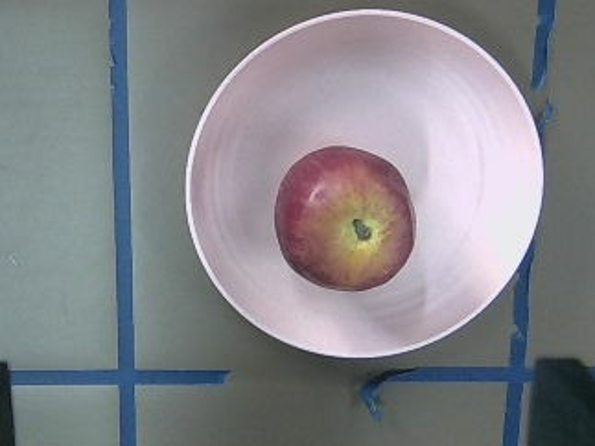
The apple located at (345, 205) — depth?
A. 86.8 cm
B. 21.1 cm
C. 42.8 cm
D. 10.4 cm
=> C
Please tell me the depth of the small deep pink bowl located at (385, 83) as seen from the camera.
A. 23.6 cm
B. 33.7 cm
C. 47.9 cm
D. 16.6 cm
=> C
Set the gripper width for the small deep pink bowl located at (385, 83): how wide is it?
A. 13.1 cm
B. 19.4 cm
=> B
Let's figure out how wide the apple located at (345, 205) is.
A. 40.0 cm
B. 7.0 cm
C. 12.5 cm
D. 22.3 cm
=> B
